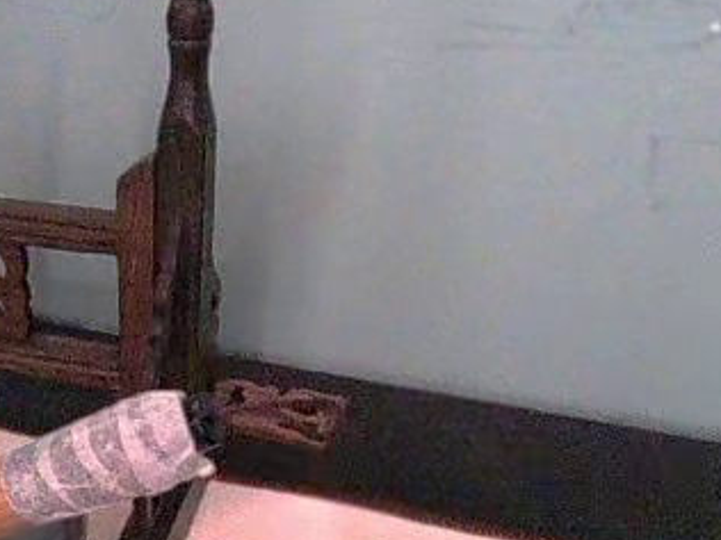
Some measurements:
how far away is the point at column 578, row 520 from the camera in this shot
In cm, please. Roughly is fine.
32cm or so.

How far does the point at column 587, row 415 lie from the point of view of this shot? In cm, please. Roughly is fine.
Close to 39cm.

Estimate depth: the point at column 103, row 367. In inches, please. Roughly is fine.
11in from the camera.

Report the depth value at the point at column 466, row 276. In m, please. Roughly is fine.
The depth is 0.37m.

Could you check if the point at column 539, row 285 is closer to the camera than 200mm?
Nope.

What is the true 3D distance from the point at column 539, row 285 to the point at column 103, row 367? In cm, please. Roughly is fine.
Around 18cm, point to point.

